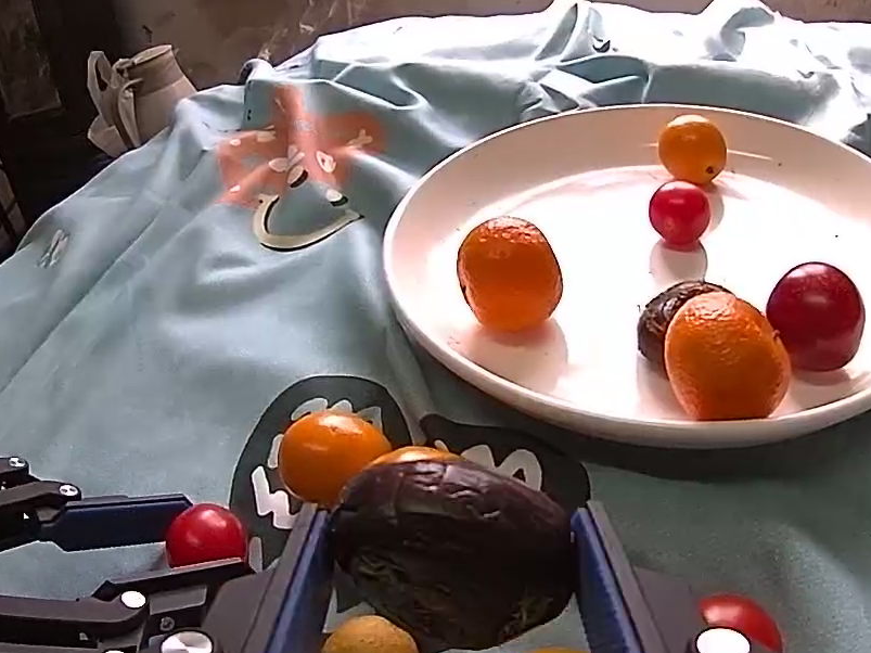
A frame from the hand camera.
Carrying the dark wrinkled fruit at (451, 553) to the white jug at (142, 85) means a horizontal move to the left in the frame.
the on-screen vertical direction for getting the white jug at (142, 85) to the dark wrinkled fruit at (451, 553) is down
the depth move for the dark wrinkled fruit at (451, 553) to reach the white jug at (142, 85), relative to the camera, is farther
